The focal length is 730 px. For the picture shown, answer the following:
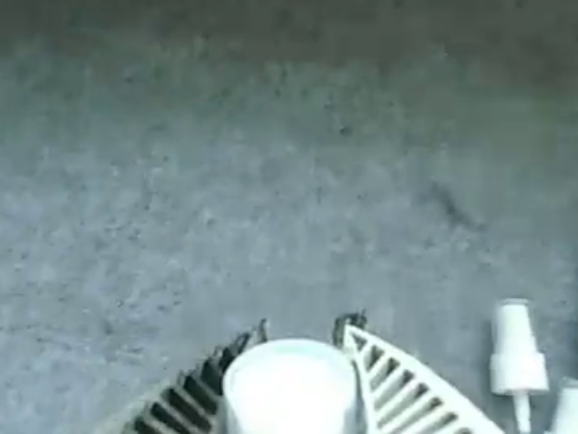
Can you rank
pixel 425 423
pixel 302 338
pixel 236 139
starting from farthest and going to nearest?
pixel 236 139
pixel 302 338
pixel 425 423

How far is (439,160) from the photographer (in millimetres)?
368

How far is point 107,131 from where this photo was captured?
1.326 ft

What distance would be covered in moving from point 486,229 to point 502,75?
8.4 cm

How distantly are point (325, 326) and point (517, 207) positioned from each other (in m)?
0.110

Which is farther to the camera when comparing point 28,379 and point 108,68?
point 108,68

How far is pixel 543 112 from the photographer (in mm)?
367

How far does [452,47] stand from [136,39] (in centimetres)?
17.7

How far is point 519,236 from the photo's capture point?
349 millimetres

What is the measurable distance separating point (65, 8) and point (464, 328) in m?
0.291

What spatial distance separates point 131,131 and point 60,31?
0.268 feet

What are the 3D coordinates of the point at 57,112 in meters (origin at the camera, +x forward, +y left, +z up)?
(0.413, 0.130, 0.059)

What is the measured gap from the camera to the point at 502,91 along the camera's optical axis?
0.374 meters

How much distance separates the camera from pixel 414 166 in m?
0.369

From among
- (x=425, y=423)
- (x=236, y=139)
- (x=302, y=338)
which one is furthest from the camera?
(x=236, y=139)

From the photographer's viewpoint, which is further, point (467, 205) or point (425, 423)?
point (467, 205)

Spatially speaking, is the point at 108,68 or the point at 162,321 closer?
the point at 162,321

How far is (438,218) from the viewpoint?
0.358 metres

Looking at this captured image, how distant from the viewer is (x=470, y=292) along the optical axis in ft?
1.128

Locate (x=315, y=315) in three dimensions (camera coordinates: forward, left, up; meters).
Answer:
(0.352, -0.013, -0.048)

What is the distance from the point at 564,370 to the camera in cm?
32.6

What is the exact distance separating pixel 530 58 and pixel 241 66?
0.501 ft

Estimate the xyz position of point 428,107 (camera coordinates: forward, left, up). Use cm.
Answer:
(37.8, -7.2, 5.7)
